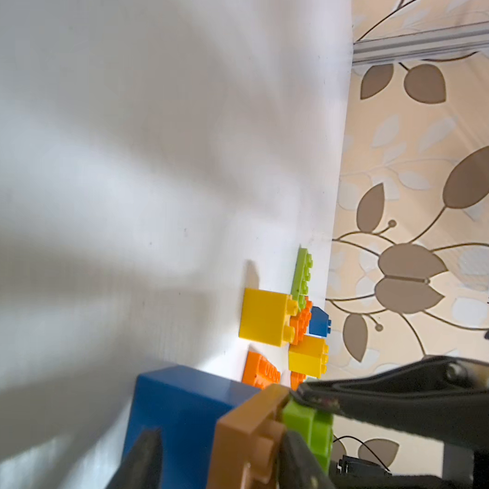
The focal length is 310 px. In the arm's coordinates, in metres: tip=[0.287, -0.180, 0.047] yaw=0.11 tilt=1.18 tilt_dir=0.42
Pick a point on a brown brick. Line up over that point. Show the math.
Brown brick: pixel (241, 474)
Going straight down, the gripper lands at: (190, 436)
Gap right in the image ~ -0.021 m, ignoring height (the point only appears right of the landing spot because of the viewpoint)
Gap up in the image ~ 0.013 m, ignoring height (the point only appears below the landing spot because of the viewpoint)
Image right, in the arm's axes = (cos(yaw), sin(yaw)) = (cos(0.11), sin(0.11)) = (0.994, 0.110)
Image up, in the arm's axes = (-sin(yaw), cos(yaw)) = (-0.110, 0.994)
Move = gap right * image right + gap up * image up = -0.021 * (0.994, 0.110) + 0.013 * (-0.110, 0.994) = (-0.022, 0.011) m
Target = tip + move = (0.287, -0.180) + (-0.022, 0.011) = (0.265, -0.169) m
Distance to move = sqrt((-0.022)**2 + 0.011**2) = 0.025 m
Lined up before the move (within 0.02 m)? 0.025 >= 0.02, so no
